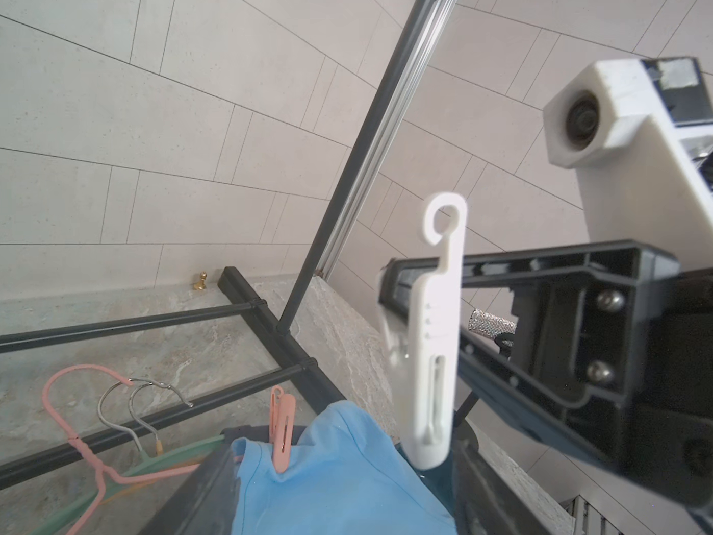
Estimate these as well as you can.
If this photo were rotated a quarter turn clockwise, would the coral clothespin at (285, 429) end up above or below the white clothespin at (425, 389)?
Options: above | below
above
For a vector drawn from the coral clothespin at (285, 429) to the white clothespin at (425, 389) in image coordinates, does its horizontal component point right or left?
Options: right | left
right
